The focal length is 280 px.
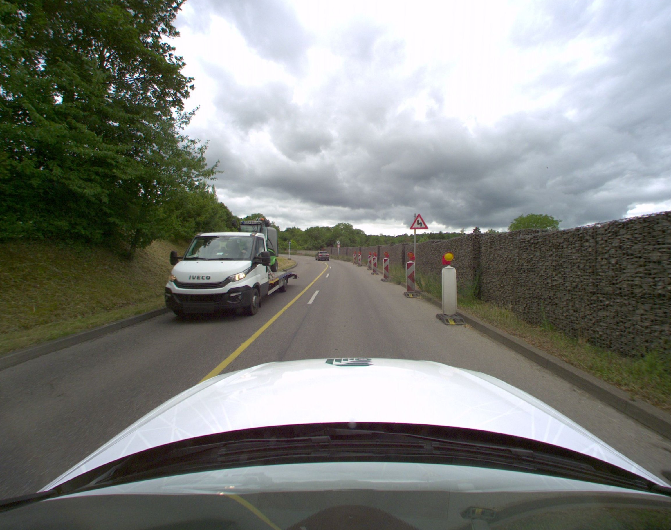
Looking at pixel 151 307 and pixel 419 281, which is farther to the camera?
pixel 419 281

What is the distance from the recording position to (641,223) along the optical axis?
3.42m

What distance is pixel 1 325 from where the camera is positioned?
555 cm

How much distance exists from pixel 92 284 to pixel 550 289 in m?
11.1

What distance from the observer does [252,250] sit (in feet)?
29.0

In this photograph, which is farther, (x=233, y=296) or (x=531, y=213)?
(x=531, y=213)

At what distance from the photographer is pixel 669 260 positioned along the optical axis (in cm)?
313

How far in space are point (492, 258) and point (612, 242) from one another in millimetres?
3586

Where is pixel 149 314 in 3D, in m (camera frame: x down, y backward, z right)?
(1.17, -7.13, -4.52)

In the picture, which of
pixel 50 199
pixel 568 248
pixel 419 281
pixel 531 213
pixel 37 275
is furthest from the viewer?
pixel 531 213

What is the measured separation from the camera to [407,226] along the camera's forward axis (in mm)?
12971

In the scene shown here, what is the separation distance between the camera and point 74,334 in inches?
209

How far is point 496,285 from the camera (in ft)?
23.7

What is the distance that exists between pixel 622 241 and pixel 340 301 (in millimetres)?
6626

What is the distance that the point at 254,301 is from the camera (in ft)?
23.9

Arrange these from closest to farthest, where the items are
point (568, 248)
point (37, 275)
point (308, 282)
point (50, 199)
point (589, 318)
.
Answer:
point (589, 318)
point (568, 248)
point (37, 275)
point (50, 199)
point (308, 282)

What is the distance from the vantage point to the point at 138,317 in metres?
6.79

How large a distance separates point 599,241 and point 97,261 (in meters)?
12.3

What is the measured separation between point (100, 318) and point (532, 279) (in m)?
9.14

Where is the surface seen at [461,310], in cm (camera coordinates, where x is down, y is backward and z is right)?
(106, -663, 299)

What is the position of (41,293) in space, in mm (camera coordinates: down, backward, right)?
(623, -6732, -6719)

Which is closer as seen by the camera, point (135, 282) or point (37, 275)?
point (37, 275)

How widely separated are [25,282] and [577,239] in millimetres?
11215
